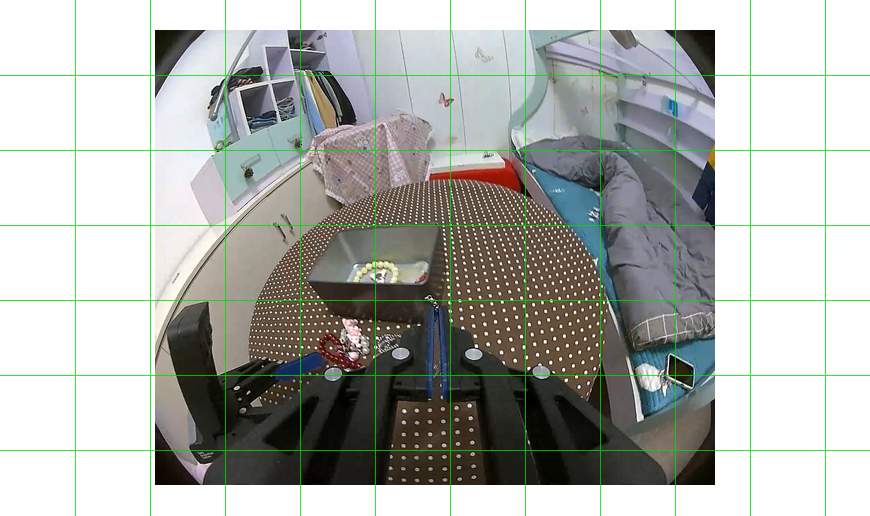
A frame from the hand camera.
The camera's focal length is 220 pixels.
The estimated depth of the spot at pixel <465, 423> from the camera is 144 millimeters.
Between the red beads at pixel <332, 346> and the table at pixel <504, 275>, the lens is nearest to the red beads.
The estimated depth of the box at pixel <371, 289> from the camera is 197 millimeters.
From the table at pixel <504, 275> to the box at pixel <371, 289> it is 160 millimeters.
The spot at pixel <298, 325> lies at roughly 246 millimeters from the camera.
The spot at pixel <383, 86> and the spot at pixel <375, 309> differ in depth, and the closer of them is the spot at pixel <375, 309>.
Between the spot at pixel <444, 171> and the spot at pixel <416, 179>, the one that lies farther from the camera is the spot at pixel <444, 171>.
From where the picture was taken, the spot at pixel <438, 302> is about 230 millimeters away.
